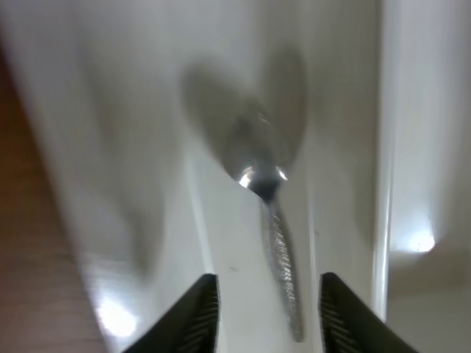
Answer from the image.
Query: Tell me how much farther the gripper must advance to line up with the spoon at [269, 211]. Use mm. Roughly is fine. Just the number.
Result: 56
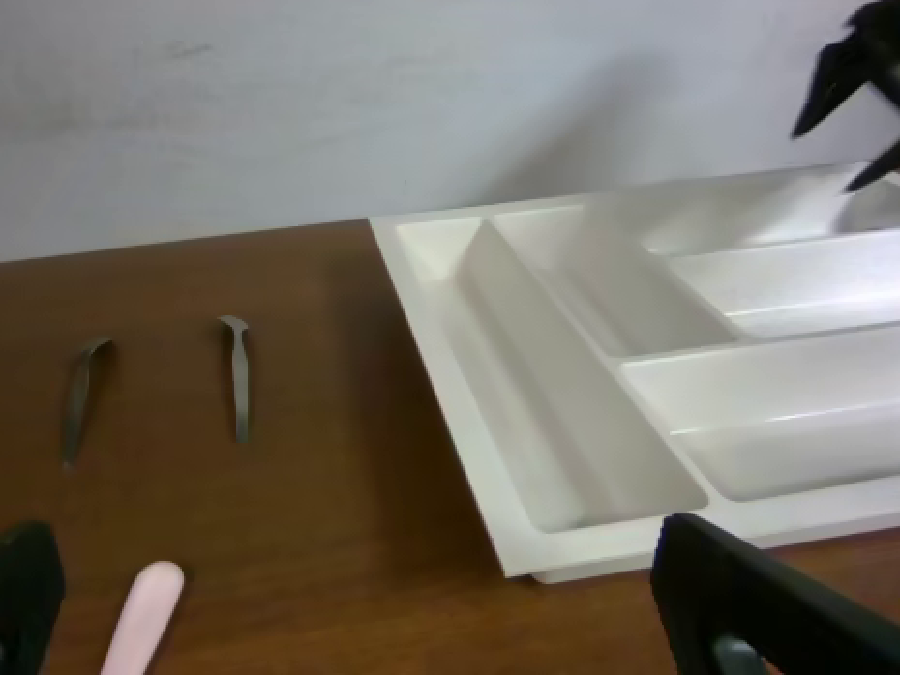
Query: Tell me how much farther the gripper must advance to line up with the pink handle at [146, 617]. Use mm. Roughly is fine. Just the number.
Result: 114
